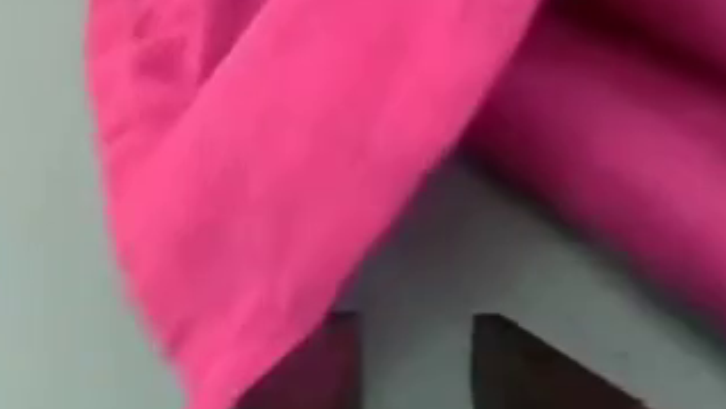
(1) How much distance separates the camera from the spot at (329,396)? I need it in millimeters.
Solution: 76 mm
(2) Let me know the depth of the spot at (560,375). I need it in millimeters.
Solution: 81 mm
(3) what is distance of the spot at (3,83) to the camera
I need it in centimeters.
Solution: 21.9 cm
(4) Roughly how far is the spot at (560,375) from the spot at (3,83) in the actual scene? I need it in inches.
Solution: 7.8 in
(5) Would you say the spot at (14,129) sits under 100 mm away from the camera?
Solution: nope
